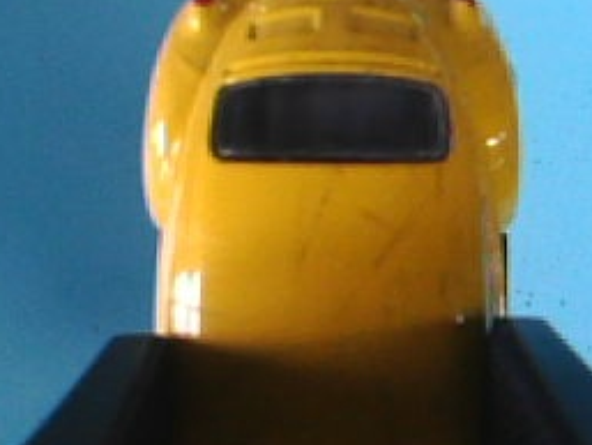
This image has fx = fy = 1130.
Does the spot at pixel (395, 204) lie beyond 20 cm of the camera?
No
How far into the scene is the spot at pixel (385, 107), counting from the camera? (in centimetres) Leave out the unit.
11.2
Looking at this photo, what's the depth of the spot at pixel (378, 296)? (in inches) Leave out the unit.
4.2
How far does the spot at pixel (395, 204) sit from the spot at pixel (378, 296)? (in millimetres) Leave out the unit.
9
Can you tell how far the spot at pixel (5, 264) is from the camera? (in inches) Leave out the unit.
11.9
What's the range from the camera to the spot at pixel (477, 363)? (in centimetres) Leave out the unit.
11.0
